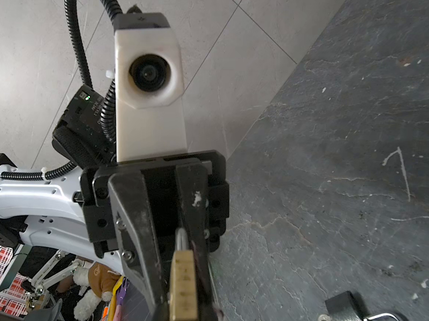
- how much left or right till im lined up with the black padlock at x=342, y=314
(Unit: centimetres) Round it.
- 16 centimetres to the right
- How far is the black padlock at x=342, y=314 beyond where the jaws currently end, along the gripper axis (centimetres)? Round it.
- 10 centimetres
